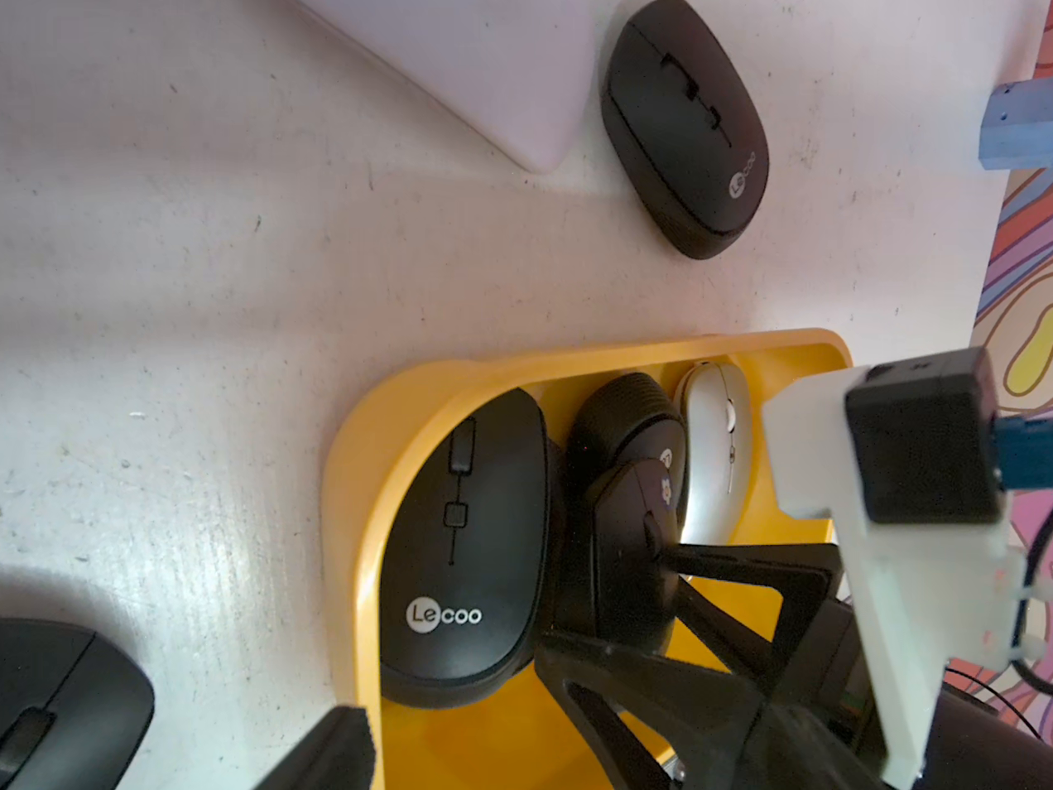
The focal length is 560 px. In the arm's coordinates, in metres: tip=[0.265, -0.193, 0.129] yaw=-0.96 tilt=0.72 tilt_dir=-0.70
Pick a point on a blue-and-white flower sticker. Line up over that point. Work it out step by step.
Blue-and-white flower sticker: at (667, 493)
Going straight down, the gripper lands at: (382, 558)
Gap right in the image ≈ 0.122 m
Gap up in the image ≈ -0.017 m, ignoring height (the point only appears above the landing spot because of the viewpoint)
Image right, in the arm's axes = (cos(yaw), sin(yaw)) = (cos(-0.96), sin(-0.96)) = (0.574, -0.819)
Image up, in the arm's axes = (-sin(yaw), cos(yaw)) = (0.819, 0.574)
Move = gap right · image right + gap up · image up = 0.122 · (0.574, -0.819) + (-0.017) · (0.819, 0.574) = (0.056, -0.110) m
Target = tip + move = (0.265, -0.193) + (0.056, -0.110) = (0.321, -0.303) m
Distance to move = √(0.056² + (-0.110)²) = 0.123 m
Lined up already (within 0.02 m)? 0.123 ≥ 0.02, so no
